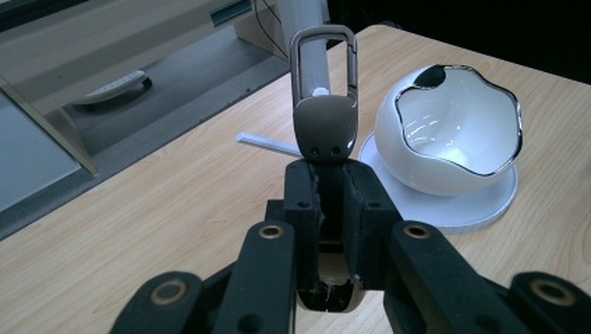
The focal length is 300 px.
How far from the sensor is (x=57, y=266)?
348mm

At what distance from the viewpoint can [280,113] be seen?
1.546ft

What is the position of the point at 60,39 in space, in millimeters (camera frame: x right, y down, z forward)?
(-856, -465, 1092)

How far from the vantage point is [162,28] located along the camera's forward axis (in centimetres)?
128.2

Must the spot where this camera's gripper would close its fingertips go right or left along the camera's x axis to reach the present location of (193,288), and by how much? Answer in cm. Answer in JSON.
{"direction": "left", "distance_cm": 2.9}

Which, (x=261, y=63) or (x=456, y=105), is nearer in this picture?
(x=456, y=105)

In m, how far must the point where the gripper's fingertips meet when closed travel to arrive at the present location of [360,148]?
0.293

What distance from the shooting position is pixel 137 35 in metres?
1.238

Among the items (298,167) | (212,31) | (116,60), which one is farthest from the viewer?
(212,31)

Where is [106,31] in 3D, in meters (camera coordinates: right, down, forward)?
(-0.734, -0.529, 1.165)

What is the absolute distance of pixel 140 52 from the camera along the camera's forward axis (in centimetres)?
128.2

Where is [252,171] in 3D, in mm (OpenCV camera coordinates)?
(-56, 6, 398)

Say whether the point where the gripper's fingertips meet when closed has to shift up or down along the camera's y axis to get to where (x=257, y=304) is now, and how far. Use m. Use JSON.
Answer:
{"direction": "down", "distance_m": 0.016}

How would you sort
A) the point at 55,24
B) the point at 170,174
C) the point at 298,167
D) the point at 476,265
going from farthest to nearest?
the point at 55,24, the point at 170,174, the point at 476,265, the point at 298,167

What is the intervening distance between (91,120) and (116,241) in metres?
1.712

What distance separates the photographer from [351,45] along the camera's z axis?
10.8 centimetres

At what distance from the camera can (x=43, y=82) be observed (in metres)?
1.133

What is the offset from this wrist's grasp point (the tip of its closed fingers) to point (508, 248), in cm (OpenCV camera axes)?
(19.0, 6.9, 16.8)

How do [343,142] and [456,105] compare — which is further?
[456,105]

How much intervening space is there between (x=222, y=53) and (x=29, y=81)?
1131 mm

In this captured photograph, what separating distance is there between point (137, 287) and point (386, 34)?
583 millimetres

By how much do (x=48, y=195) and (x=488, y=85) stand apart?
5.443ft

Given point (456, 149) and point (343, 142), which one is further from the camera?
point (456, 149)

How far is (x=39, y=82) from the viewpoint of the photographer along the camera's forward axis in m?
1.125

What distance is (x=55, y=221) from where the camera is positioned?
39.4 centimetres

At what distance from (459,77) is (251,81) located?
60.96 inches

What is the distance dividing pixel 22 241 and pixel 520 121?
58.3 cm
